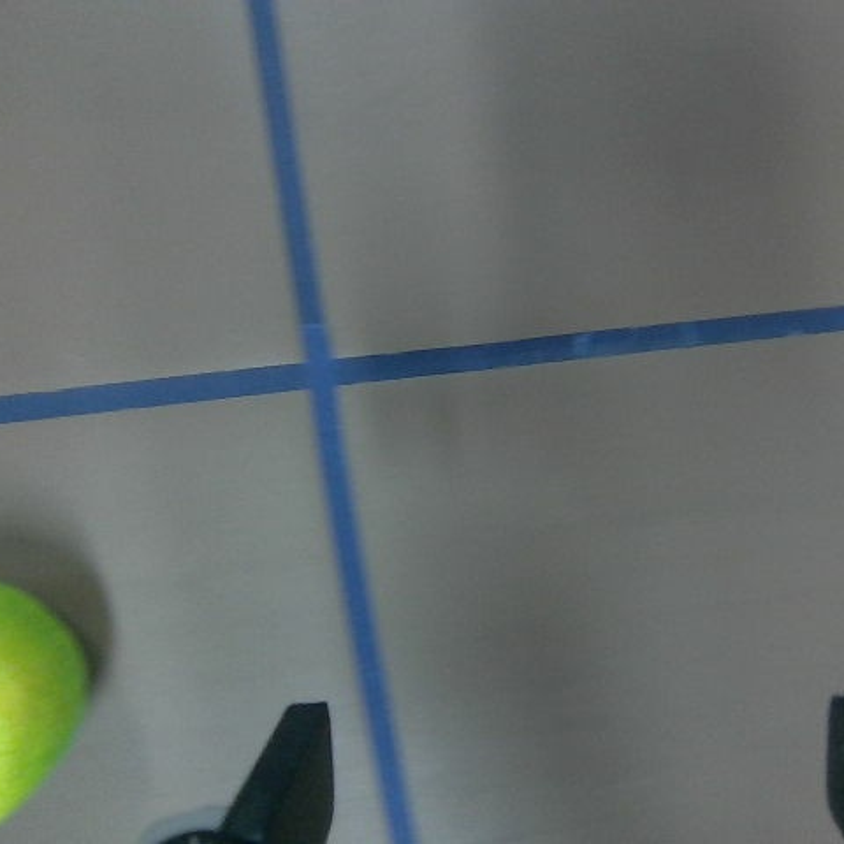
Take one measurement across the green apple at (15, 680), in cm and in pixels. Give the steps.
Actual size ≈ 7.2 cm
Edge pixels: (15, 589), (15, 809)
Apparent size = 809 - 589 = 220 px
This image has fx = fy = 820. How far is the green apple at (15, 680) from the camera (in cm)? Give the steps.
Depth = focal length * actual size / apparent size = 820 * 7.2 / 220 = 26.8 cm
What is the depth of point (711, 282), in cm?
31.6
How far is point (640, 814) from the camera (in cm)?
32.6
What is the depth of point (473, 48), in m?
0.302
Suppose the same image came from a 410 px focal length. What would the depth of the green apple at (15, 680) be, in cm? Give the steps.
Depth = focal length * actual size / apparent size = 410 * 7.2 / 220 = 13.4 cm
